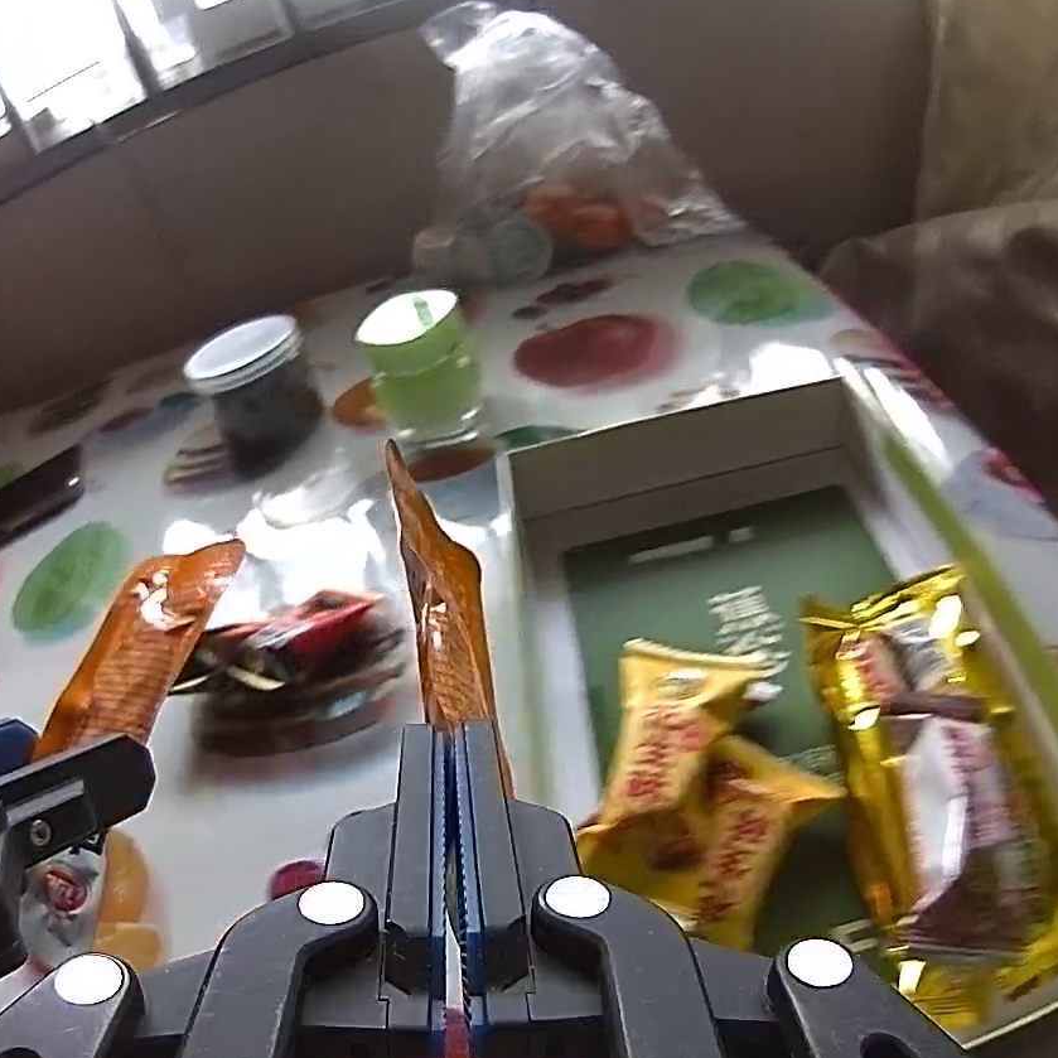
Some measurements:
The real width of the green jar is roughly 5.5 cm.
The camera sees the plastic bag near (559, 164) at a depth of 46.6 cm.
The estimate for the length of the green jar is 8.2 cm.
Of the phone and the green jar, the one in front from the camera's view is the green jar.
